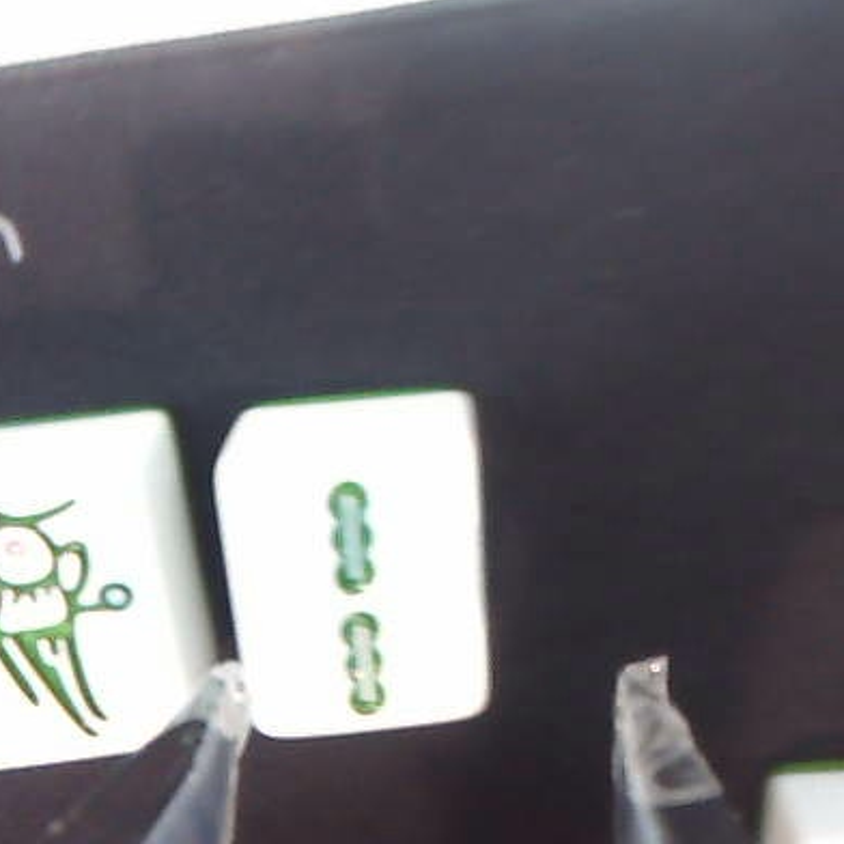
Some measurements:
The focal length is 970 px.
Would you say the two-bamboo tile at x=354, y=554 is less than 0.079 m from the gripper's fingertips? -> Yes
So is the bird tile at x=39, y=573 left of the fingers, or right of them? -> Left
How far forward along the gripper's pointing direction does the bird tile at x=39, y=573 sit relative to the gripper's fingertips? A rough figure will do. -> Approximately 3 cm
